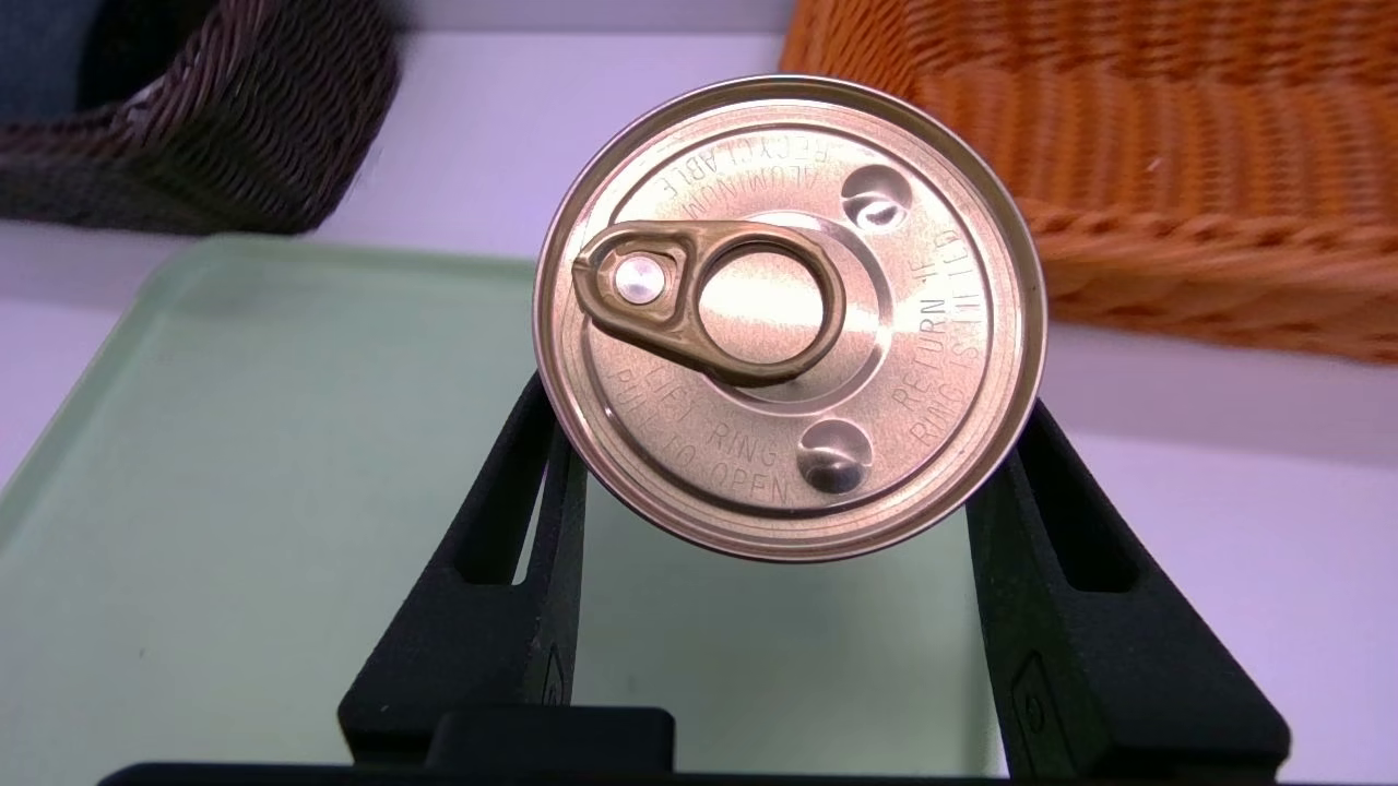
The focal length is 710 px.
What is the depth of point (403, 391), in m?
0.294
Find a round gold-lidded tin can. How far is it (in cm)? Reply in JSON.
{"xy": [789, 287], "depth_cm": 9.8}
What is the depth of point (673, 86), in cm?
36.4
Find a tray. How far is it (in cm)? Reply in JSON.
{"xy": [245, 476], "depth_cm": 28.6}
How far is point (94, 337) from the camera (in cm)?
33.6
